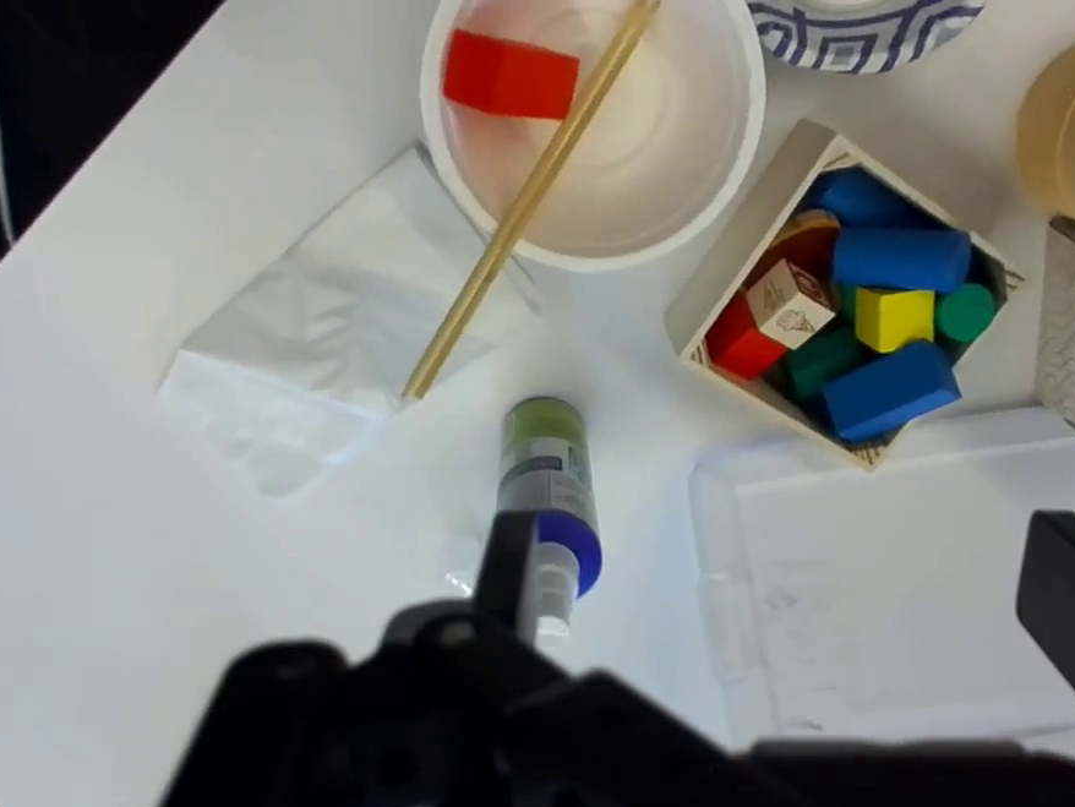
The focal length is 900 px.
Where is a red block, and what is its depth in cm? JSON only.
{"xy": [511, 77], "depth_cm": 39.2}
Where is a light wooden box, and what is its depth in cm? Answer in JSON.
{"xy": [816, 151], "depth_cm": 43.5}
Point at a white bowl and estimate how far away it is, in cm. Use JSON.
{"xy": [664, 154], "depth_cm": 45.9}
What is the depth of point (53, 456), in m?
0.512
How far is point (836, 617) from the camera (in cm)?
51.4
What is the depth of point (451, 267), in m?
0.480
